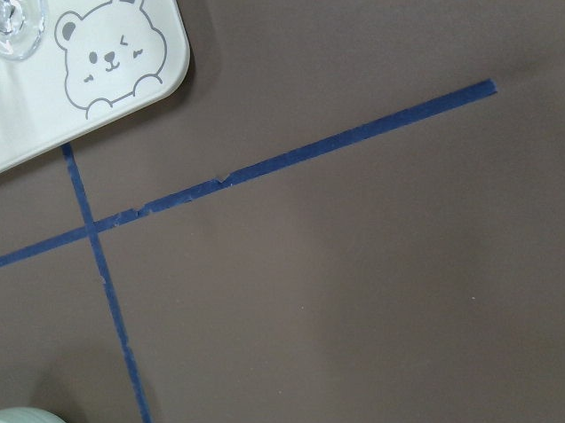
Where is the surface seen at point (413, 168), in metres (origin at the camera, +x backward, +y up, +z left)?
(-0.269, 0.028, -0.086)

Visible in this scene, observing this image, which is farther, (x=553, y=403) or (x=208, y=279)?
(x=208, y=279)

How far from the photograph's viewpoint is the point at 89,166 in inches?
13.76

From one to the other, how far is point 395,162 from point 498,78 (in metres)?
0.078

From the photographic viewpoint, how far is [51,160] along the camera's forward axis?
1.188 ft

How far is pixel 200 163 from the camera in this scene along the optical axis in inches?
12.48

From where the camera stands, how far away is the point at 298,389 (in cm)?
30.6

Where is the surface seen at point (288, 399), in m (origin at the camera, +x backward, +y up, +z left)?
(-0.309, -0.142, -0.004)

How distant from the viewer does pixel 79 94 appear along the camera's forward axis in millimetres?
344

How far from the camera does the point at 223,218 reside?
1.031 ft

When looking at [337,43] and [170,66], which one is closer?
[337,43]

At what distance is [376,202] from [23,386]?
1.228 ft

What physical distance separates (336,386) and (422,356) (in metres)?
0.065

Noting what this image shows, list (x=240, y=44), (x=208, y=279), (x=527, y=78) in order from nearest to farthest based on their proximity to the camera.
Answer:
(x=527, y=78), (x=240, y=44), (x=208, y=279)

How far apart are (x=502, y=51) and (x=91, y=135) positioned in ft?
1.025

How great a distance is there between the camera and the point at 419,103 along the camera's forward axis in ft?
0.869

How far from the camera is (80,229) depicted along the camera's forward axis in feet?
1.174

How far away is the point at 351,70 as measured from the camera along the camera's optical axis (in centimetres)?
27.7

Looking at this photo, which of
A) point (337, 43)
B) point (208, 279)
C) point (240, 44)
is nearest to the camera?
point (337, 43)

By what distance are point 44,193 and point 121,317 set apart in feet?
0.430

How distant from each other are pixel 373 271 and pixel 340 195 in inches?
2.25

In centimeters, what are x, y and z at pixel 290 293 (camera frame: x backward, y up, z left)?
(-30.2, -6.0, -0.6)

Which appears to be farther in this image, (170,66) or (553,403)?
(170,66)
